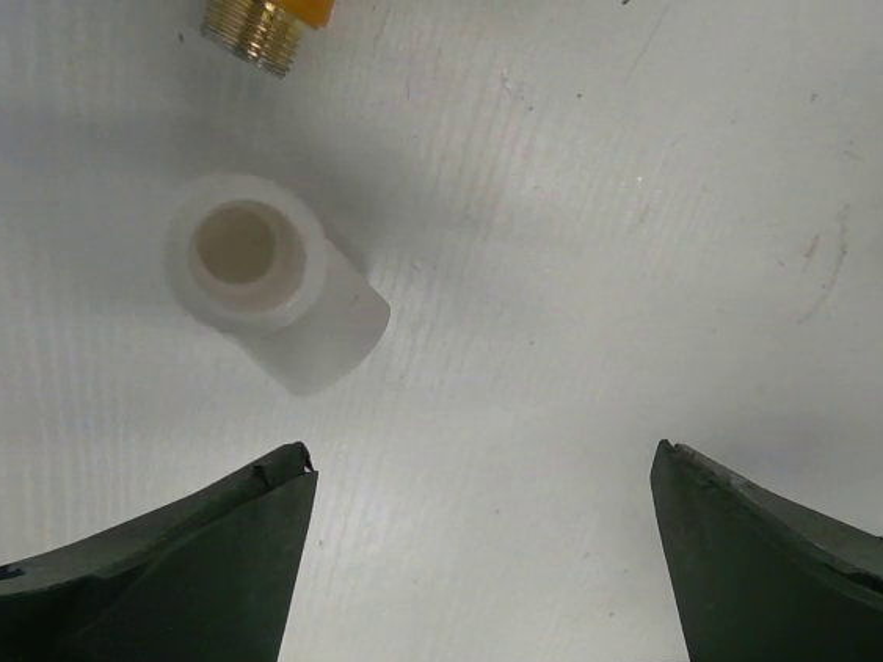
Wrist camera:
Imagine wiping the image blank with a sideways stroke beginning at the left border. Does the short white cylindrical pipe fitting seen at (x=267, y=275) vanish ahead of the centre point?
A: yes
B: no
A

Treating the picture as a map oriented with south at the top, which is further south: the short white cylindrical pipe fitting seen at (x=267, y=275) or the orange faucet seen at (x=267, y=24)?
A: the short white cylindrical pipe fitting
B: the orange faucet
B

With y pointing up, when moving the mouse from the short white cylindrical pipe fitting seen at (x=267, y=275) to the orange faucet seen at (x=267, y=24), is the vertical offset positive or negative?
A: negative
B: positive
B

